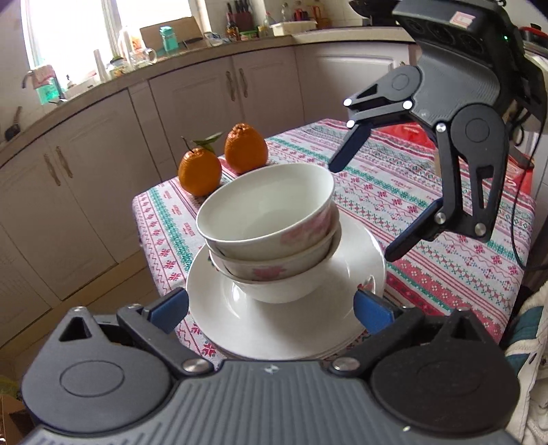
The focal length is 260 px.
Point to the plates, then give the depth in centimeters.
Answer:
(308,322), 20.8 centimeters

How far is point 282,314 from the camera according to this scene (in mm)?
219

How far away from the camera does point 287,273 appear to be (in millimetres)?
170

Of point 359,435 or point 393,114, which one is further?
point 393,114

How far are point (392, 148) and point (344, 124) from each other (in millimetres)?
189

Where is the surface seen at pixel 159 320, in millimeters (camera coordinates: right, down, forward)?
(-50, 41, 102)

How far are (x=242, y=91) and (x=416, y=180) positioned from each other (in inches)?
37.04

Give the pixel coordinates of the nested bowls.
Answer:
(270, 233)

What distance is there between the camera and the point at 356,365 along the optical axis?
5.7cm

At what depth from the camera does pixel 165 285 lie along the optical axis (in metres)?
0.29

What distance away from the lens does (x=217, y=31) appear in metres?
1.19

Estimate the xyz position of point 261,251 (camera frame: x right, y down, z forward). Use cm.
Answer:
(-0.6, 1.3, 15.7)

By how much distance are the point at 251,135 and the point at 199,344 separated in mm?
346

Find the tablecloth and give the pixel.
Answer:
(399, 196)

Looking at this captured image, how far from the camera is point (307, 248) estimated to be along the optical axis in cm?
16.6

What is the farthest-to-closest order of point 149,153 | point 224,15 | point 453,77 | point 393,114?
point 224,15 → point 149,153 → point 393,114 → point 453,77

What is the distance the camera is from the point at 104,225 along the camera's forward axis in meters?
0.92

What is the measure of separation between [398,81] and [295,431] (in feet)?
0.76

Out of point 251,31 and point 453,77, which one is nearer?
point 453,77

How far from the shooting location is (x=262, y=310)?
22.3 cm
